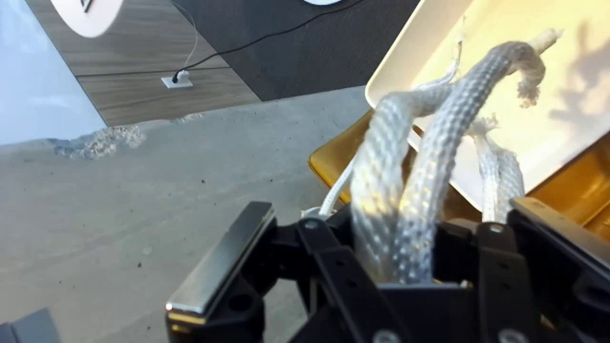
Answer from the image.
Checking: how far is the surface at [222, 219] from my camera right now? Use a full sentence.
From where the picture was taken, the surface at [222, 219] is about 63.9 cm away.

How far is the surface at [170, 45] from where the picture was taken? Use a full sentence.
From where the picture was taken, the surface at [170, 45] is about 219.4 cm away.

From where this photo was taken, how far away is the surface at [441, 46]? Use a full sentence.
Relative to the camera, the surface at [441, 46] sits at a depth of 65.9 cm.

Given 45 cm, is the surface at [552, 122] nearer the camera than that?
no

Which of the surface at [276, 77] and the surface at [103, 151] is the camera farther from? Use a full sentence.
Measured from the camera, the farther of the surface at [276, 77] and the surface at [103, 151] is the surface at [276, 77].

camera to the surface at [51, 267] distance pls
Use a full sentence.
The range from the camera to the surface at [51, 267] is 47.3 cm.

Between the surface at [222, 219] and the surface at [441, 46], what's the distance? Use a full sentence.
Between the surface at [222, 219] and the surface at [441, 46], the distance is 52.1 cm.

